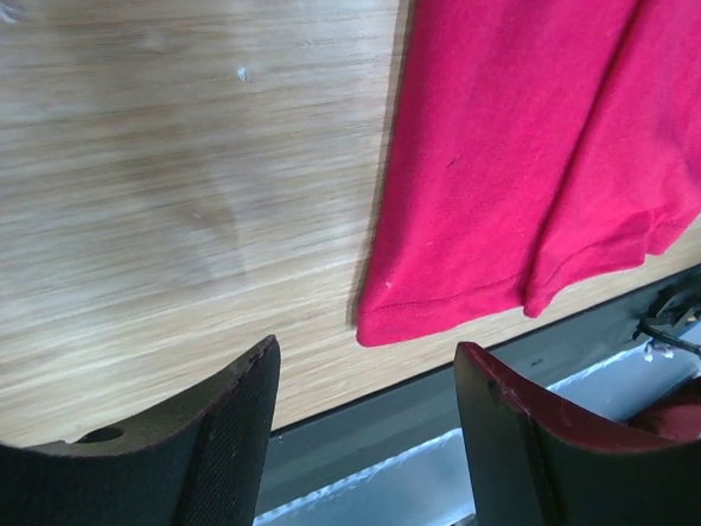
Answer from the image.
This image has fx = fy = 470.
If the gripper moves 3 cm in the direction it points, is it still short of the red cloth at (567, 127), or not? Write 1 for yes and 0 for no.

1

how far left or right do the fingers have to go to be in line with the red cloth at (567, 127)

7.3 cm to the right

